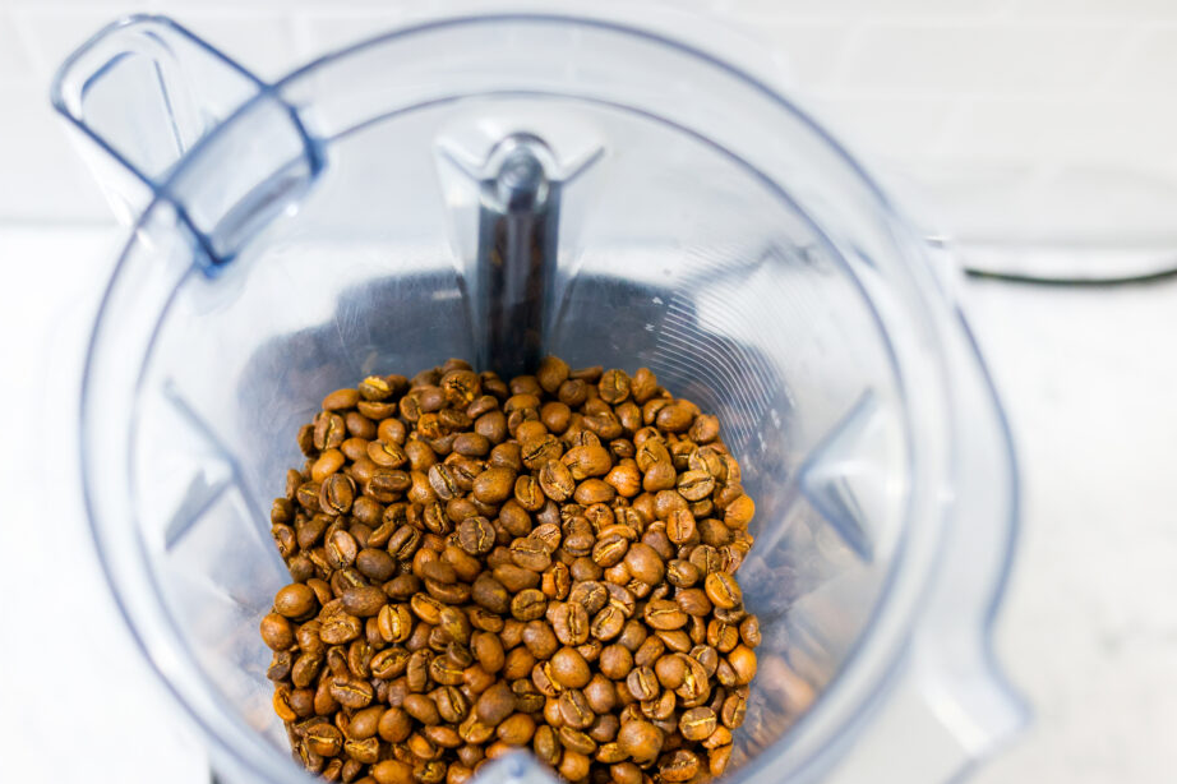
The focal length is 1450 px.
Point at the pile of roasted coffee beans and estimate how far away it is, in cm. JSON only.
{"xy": [512, 585], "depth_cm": 32.5}
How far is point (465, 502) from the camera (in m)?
0.333
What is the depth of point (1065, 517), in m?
0.414
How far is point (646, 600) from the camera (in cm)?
32.8
